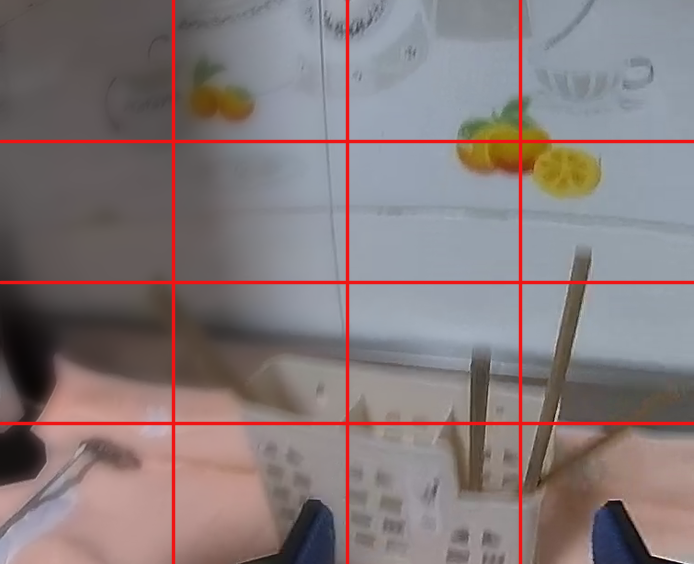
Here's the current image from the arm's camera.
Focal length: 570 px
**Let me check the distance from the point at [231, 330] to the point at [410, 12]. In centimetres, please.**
31.6 cm

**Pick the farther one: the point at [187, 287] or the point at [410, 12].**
The point at [187, 287]

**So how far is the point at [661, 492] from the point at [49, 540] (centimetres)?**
51.7 cm

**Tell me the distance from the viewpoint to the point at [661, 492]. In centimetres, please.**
36.9 cm

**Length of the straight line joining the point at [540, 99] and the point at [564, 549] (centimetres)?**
32.6 cm

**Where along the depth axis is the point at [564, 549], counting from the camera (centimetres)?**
36.2 cm

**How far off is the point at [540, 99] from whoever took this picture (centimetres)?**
35.1 cm

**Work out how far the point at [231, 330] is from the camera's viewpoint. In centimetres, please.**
52.2 cm

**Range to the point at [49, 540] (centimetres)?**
40.7 cm

